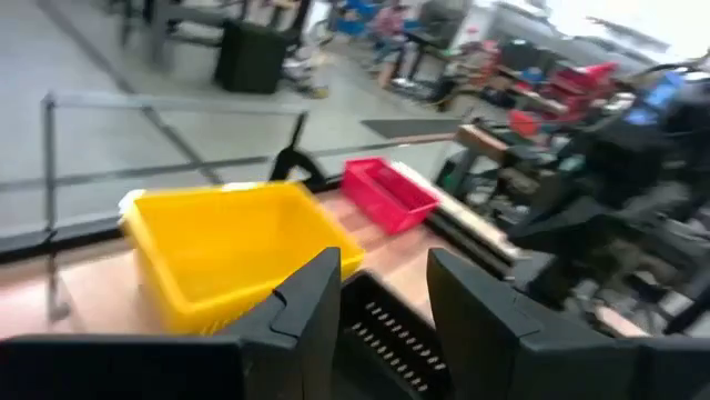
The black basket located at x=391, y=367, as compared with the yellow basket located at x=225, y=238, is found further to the right in the image.
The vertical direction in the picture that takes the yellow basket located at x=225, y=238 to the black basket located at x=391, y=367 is down.
